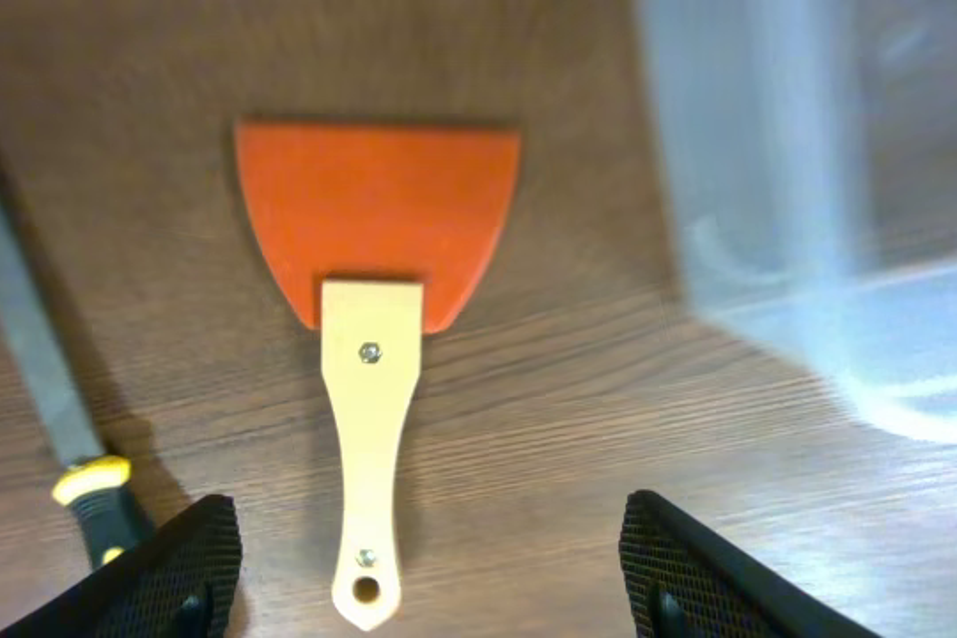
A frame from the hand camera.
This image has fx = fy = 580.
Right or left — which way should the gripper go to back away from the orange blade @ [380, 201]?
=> right
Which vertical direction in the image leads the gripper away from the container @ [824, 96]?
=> down
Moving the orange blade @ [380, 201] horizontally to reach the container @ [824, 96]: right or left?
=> right
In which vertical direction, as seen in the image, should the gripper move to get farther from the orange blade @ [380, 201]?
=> down
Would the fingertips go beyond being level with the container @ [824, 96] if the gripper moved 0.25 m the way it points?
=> Yes.
